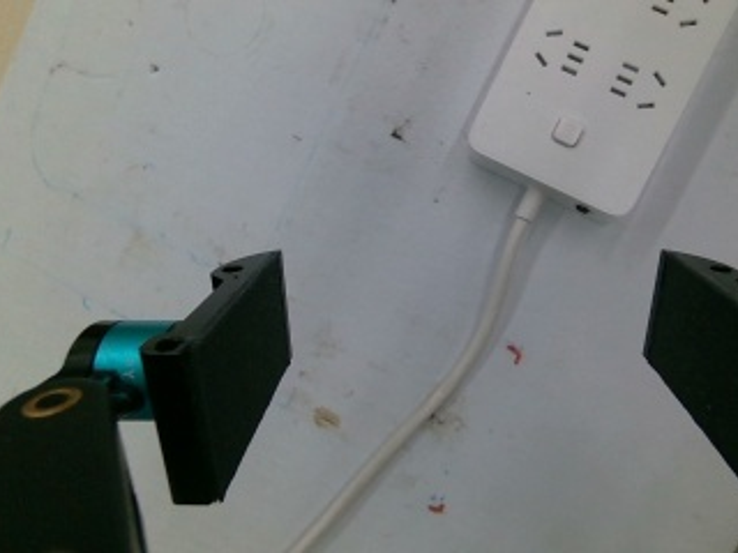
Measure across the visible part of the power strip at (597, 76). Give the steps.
Real size ≈ 8.6 cm
Endpoints: (515, 35), (678, 116)
Size in pixels = √((678 − 515)² + (116 − 35)²) = 182 px
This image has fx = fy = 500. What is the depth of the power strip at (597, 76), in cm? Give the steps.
Depth = focal length × real size ÷ size in pixels = 500 × 8.6 ÷ 182 = 23.6 cm
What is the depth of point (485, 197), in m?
0.27
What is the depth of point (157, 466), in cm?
29.9
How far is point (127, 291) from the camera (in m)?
0.30
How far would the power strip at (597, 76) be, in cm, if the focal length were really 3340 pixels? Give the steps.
Depth = focal length × real size ÷ size in pixels = 3340 × 8.6 ÷ 182 = 157.8 cm
